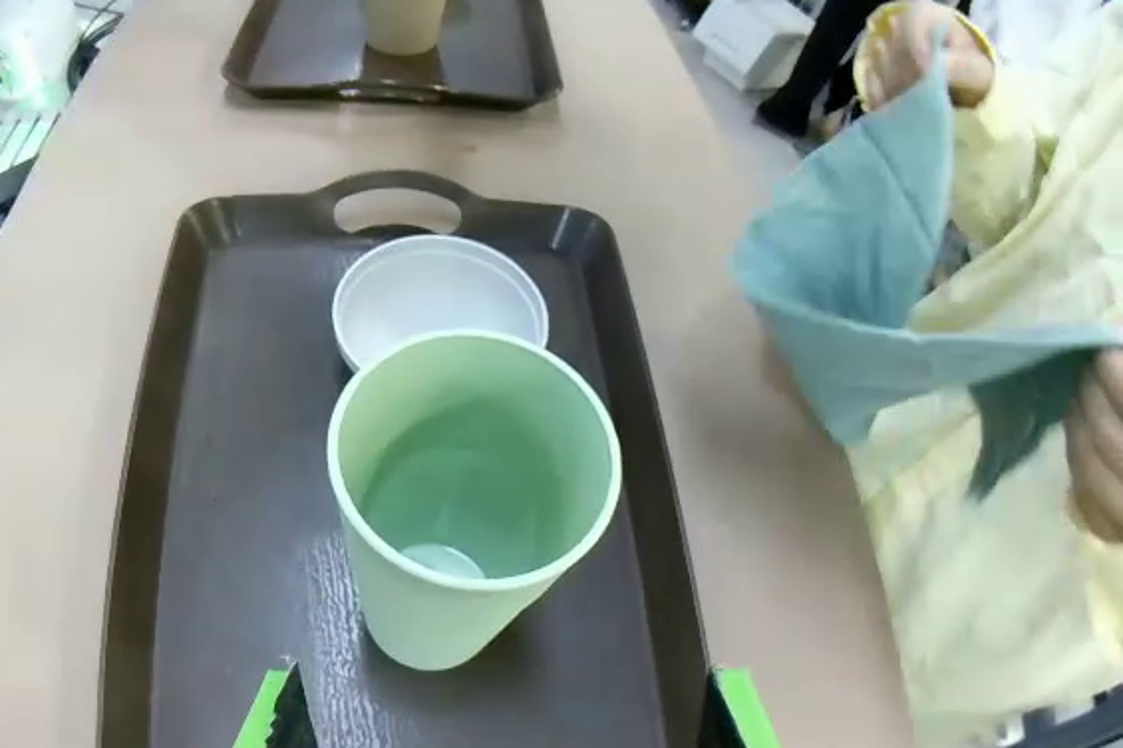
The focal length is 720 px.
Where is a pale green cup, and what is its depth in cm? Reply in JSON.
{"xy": [472, 446], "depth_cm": 28.3}
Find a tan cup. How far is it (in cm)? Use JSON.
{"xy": [404, 12], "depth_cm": 52.2}
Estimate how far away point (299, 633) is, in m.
0.335
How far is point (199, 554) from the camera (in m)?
0.345
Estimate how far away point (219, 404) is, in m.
0.384
